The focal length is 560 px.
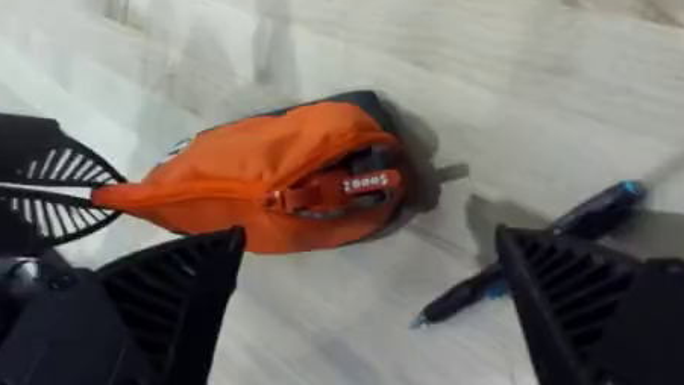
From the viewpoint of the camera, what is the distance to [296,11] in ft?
1.190

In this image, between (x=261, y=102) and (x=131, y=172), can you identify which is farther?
(x=131, y=172)

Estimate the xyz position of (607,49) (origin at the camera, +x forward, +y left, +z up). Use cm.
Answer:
(23.6, -11.6, 6.3)

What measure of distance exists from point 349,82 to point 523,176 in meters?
0.125

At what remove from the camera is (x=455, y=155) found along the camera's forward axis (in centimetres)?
29.3

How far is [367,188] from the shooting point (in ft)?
0.868

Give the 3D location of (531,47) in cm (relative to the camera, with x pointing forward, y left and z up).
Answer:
(25.9, -9.0, 6.9)

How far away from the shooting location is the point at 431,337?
1.034 feet

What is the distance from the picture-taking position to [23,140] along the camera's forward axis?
0.355 meters

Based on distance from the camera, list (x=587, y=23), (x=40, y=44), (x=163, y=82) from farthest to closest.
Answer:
(x=40, y=44) → (x=163, y=82) → (x=587, y=23)

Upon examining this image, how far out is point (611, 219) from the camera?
0.234 m

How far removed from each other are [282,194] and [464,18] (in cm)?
12.9

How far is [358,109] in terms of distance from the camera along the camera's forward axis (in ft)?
0.957

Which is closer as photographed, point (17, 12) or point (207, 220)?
point (207, 220)

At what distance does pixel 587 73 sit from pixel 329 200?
0.430 ft

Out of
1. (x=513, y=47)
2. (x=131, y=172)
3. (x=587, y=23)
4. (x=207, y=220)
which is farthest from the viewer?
(x=131, y=172)

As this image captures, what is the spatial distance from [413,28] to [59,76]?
0.470 m

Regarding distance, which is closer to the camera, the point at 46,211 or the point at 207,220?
the point at 207,220

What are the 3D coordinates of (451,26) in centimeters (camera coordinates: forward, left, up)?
(28.7, -5.7, 8.7)

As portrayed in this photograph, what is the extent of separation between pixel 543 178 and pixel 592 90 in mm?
46

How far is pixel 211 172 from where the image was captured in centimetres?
29.4

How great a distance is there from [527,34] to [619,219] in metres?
0.096

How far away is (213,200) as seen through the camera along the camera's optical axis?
0.296m
